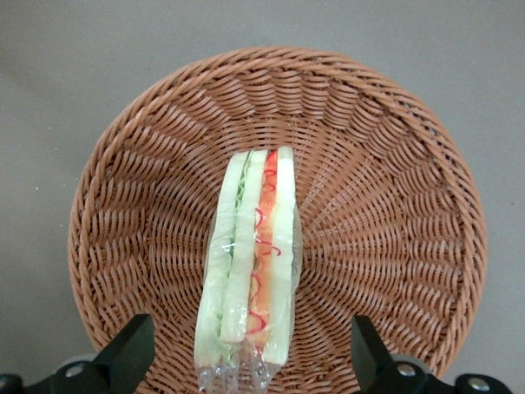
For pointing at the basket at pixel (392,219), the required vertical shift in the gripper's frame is up.
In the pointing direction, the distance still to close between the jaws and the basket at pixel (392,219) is 11.2 cm.
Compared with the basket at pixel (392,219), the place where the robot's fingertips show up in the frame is lower.
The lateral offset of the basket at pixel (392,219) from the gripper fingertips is 10.3 cm to the right.
